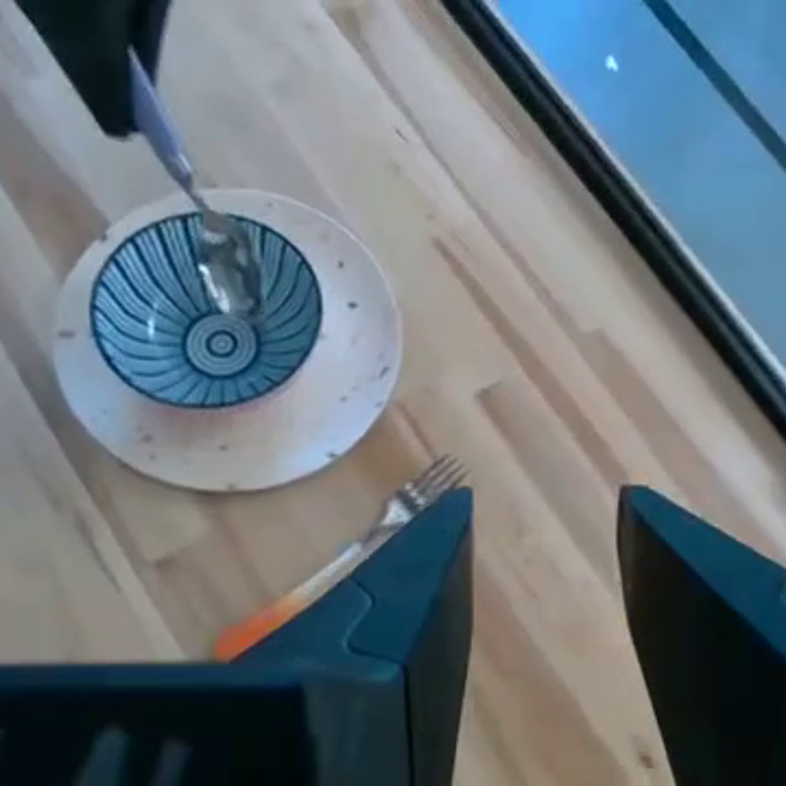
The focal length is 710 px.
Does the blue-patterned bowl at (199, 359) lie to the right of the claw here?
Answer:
no
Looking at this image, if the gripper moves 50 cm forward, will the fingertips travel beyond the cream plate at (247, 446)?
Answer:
yes
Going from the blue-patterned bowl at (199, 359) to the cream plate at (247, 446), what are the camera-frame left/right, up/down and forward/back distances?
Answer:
3.0 cm right, then 5.3 cm down, then 0.2 cm back
